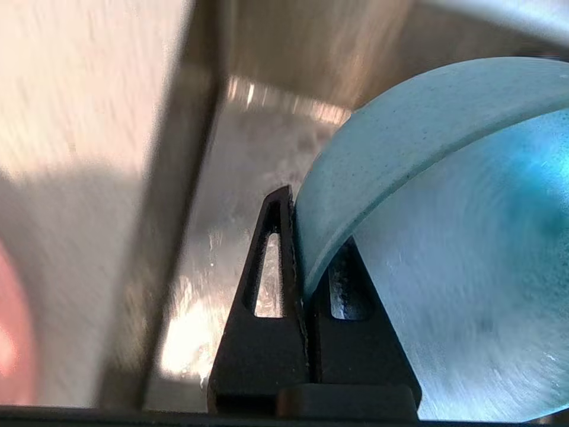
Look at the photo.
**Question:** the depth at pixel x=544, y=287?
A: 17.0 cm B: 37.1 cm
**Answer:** A: 17.0 cm

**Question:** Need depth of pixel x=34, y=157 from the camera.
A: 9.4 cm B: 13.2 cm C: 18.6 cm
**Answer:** C: 18.6 cm

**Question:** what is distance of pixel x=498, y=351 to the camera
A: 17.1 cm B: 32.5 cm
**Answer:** A: 17.1 cm

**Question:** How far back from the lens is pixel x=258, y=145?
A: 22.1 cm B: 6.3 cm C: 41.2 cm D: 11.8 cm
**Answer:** C: 41.2 cm

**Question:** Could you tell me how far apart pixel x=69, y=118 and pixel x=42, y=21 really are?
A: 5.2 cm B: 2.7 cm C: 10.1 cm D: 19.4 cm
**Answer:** A: 5.2 cm

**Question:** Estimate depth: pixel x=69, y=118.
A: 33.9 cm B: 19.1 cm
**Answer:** B: 19.1 cm

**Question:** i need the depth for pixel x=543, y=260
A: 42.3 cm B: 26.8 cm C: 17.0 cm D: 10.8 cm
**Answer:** C: 17.0 cm

